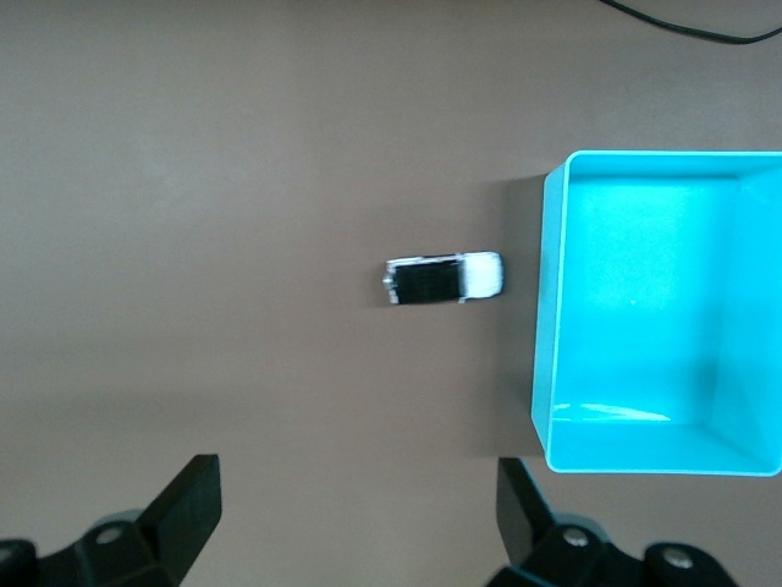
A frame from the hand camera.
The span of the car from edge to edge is 5.0cm.
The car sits 52.5cm from the camera.
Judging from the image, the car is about 13.4cm long.
